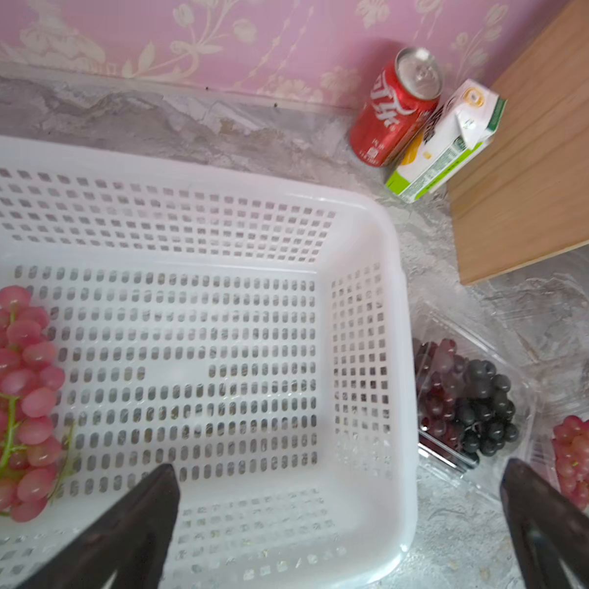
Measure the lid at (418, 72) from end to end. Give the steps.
True size ≈ 5.2 cm
Opposite edges: (407, 47), (430, 99)
Size in the image = √((430 − 407)² + (99 − 47)²) = 57 px
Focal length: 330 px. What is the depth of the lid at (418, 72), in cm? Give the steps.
Depth = focal length × true size / size in the image = 330 × 5.2 / 57 = 30.1 cm
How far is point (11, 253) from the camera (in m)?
0.27
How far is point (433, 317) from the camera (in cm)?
40.2
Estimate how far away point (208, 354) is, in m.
0.30
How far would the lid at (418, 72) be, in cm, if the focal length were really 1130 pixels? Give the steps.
Depth = focal length × true size / size in the image = 1130 × 5.2 / 57 = 103.1 cm
